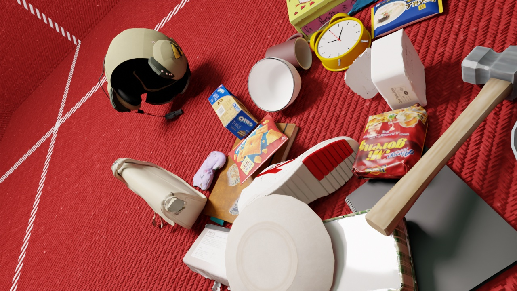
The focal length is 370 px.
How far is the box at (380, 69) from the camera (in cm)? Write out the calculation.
Opposite edges: (344, 76), (425, 76)
Real size: about 13.9 cm
Size in the image = 425 - 344 = 81 px
Depth = focal length * real size / size in the image = 370 * 13.9 / 81 = 63.5 cm
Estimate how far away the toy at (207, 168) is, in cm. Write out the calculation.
Opposite edges: (221, 152), (198, 187)
Real size: about 9.7 cm
Size in the image = sqrt((221 - 198)^2 + (187 - 152)^2) = 42 px
Depth = focal length * real size / size in the image = 370 * 9.7 / 42 = 85.5 cm
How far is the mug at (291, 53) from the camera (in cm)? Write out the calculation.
Opposite edges: (264, 55), (312, 55)
Real size: about 10.9 cm
Size in the image = 312 - 264 = 48 px
Depth = focal length * real size / size in the image = 370 * 10.9 / 48 = 84.0 cm
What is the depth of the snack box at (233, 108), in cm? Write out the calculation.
Opposite edges: (212, 93), (250, 131)
Real size: about 12.9 cm
Size in the image = sqrt((250 - 212)^2 + (131 - 93)^2) = 54 px
Depth = focal length * real size / size in the image = 370 * 12.9 / 54 = 88.4 cm
